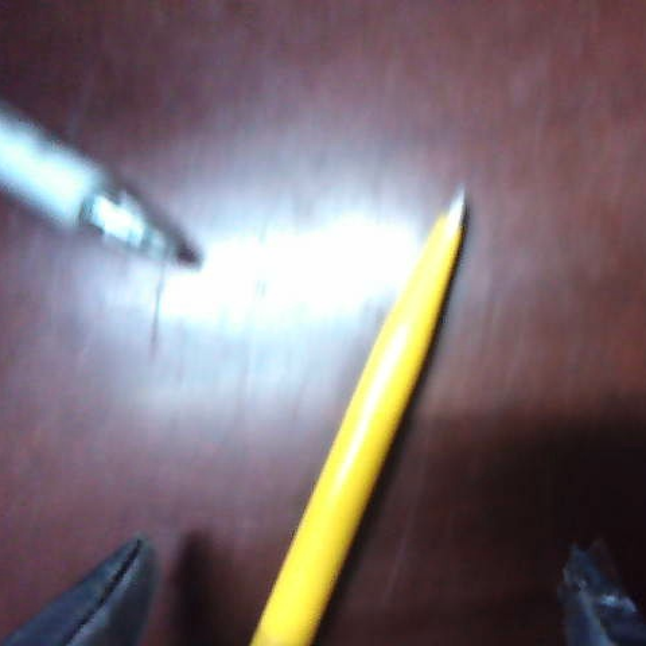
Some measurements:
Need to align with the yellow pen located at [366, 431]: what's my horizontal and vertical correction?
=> right: 0.0in and up: 0.5in
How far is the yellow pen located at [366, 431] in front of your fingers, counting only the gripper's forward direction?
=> 0.6in
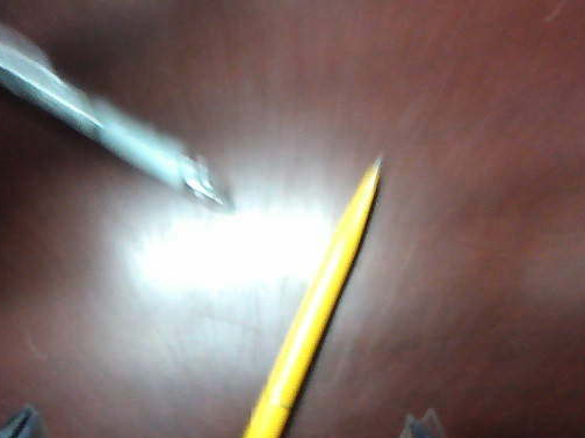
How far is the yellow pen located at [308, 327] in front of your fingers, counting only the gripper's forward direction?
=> 2.4in
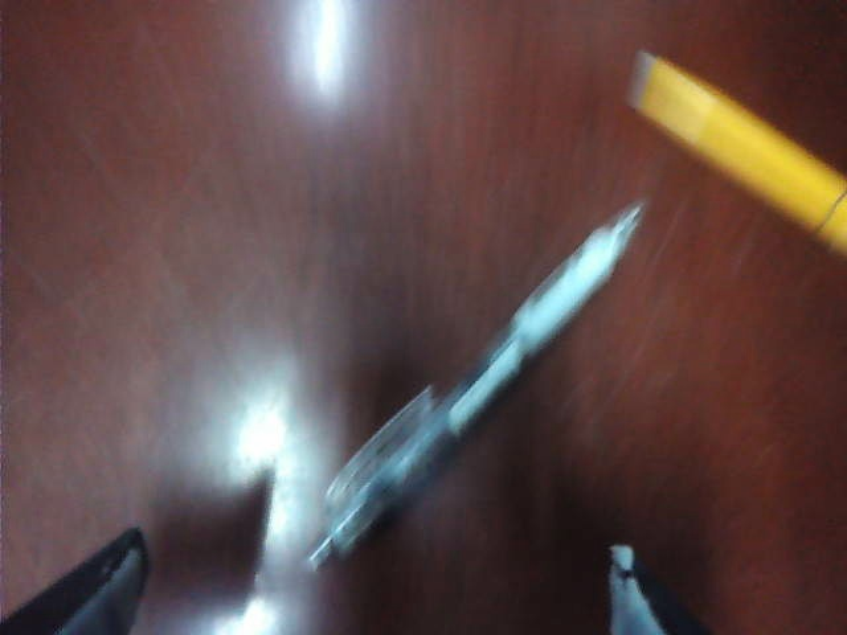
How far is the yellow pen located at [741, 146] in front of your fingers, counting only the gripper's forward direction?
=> 5.5in
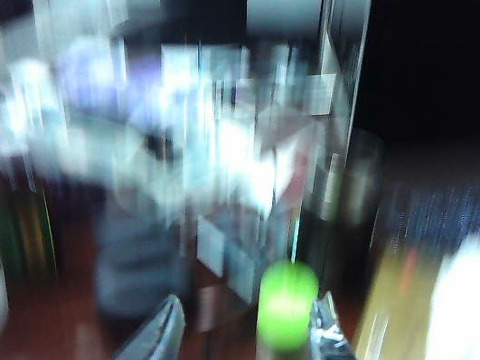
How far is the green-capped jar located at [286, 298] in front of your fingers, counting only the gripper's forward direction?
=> 7.4in
